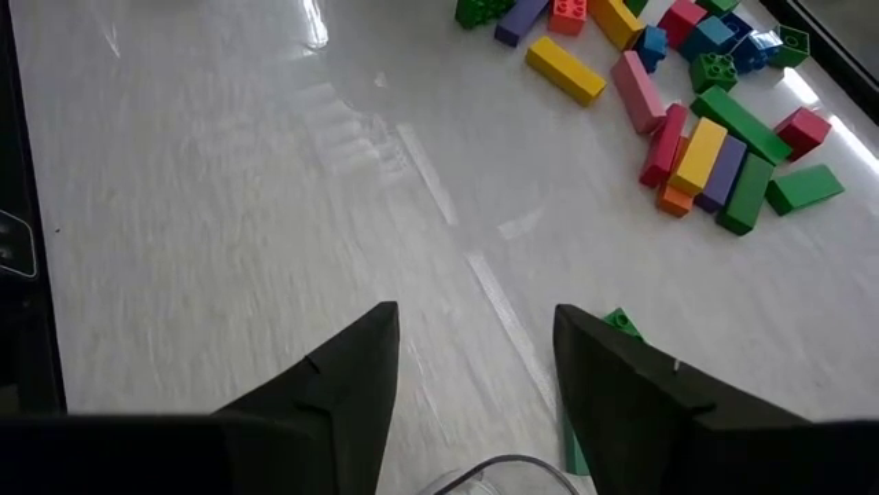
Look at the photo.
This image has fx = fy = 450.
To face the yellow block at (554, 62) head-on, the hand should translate 3.7 inches right and 2.8 inches up.
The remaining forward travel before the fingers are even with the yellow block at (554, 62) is 13.4 inches.
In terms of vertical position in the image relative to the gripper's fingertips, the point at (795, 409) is further down.
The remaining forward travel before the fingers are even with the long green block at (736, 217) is 9.7 inches.
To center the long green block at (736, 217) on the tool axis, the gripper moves 9.0 inches right and 1.9 inches down.
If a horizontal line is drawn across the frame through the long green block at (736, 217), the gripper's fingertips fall below it.
